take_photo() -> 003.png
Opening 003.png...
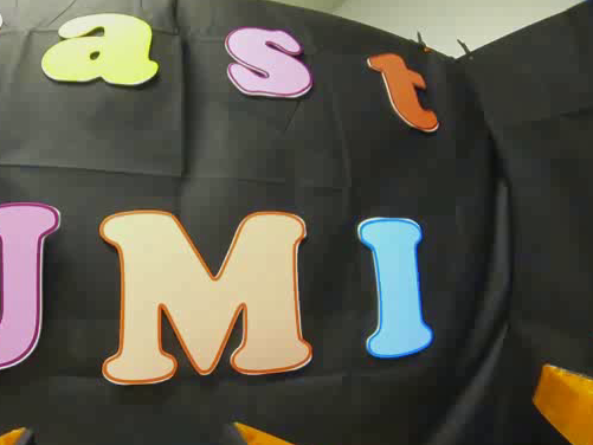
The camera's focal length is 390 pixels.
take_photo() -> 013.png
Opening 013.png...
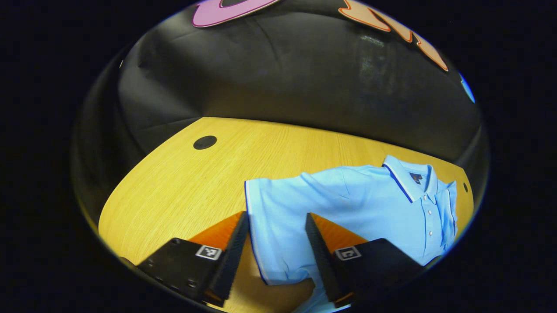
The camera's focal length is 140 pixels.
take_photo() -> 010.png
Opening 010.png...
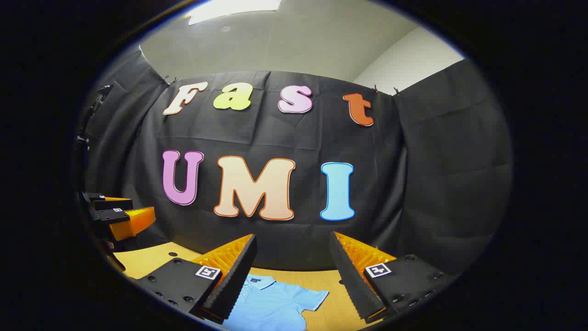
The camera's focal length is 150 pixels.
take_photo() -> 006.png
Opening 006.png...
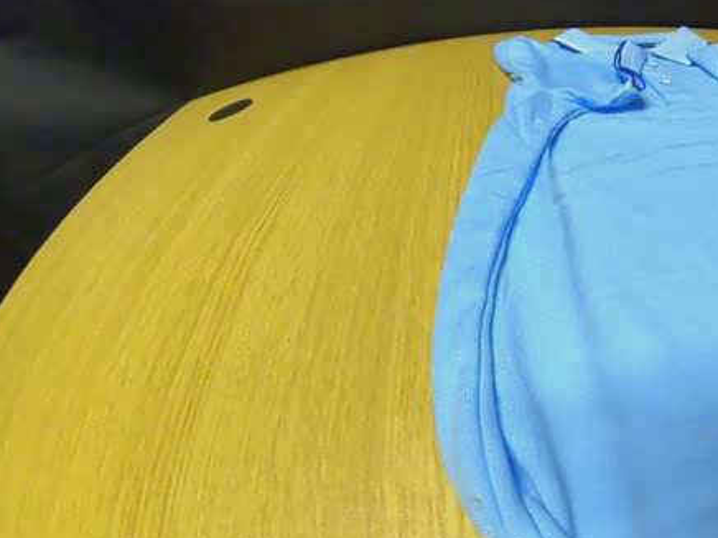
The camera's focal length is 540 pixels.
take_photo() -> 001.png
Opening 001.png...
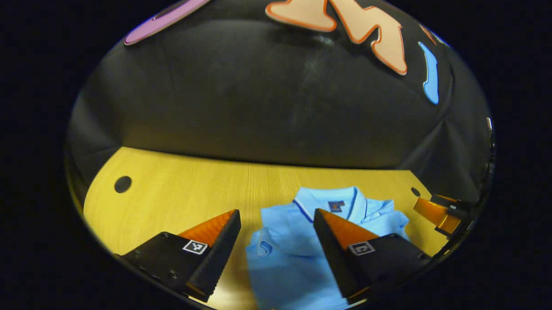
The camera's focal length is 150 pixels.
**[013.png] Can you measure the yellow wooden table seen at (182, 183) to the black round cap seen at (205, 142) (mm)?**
115 mm

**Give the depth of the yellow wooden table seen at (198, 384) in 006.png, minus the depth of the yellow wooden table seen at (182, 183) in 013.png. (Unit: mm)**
64 mm

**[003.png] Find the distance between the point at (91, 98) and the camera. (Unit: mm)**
603 mm

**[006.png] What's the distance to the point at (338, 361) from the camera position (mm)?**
210 mm

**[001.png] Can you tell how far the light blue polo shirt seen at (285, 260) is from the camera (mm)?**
138 mm

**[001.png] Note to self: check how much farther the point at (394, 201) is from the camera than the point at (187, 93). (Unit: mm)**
82 mm

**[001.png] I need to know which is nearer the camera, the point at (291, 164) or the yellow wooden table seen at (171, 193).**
the yellow wooden table seen at (171, 193)

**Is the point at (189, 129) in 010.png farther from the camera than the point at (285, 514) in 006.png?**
yes

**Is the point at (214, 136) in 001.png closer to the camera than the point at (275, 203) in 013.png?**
no

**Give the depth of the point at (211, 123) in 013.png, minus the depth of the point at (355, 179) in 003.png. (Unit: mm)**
-396 mm

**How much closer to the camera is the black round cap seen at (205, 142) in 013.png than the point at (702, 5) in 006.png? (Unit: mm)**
232 mm

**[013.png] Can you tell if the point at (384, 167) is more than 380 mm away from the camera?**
no

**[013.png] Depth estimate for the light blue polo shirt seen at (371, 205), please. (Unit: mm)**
139 mm

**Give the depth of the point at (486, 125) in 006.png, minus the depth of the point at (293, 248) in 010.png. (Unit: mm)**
-242 mm

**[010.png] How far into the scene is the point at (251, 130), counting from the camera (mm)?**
699 mm

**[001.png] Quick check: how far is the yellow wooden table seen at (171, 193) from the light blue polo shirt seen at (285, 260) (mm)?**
216 mm

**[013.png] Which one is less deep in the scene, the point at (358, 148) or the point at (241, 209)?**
the point at (241, 209)

